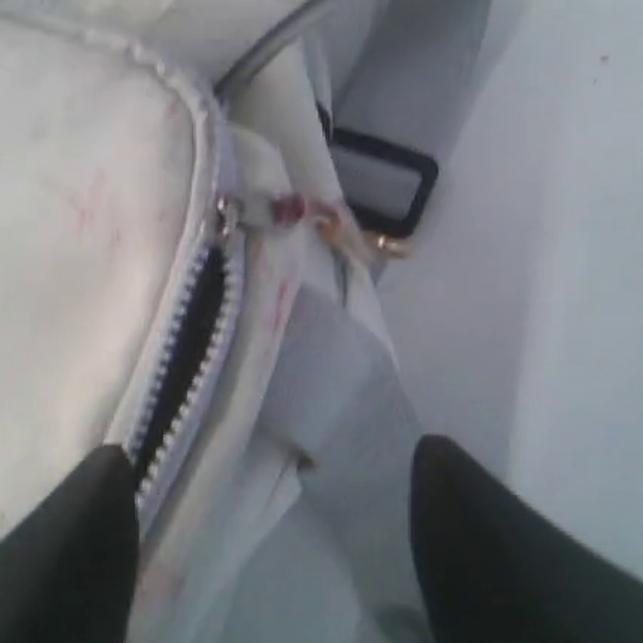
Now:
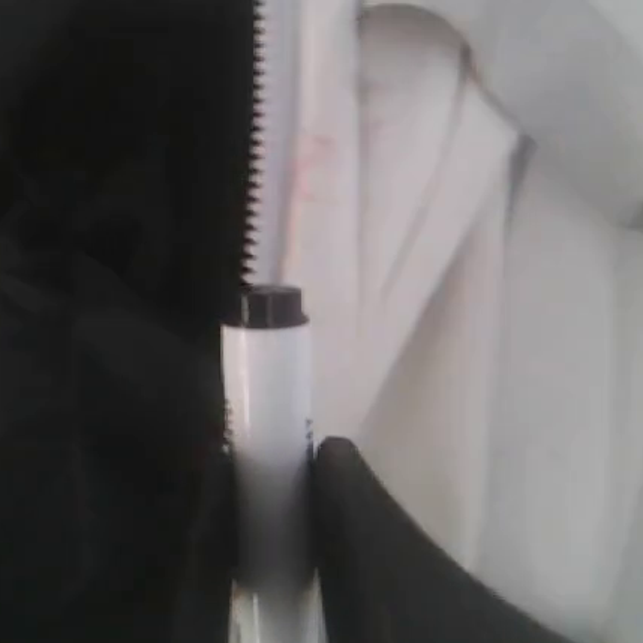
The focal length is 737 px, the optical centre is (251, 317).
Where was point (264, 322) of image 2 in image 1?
moved
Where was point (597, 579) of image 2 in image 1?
out of view
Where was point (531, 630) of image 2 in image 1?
on the gripper
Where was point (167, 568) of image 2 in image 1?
on the gripper
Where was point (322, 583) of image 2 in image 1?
on the gripper
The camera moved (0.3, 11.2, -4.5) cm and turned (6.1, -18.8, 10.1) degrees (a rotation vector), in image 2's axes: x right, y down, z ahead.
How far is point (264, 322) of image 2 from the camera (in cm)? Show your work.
Match in image 1: it moved, so can't triangulate
Estimated depth ~ 10.4 cm
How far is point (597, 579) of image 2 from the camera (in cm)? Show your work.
Match in image 1: out of view, so can't triangulate
Estimated depth ~ 23.7 cm
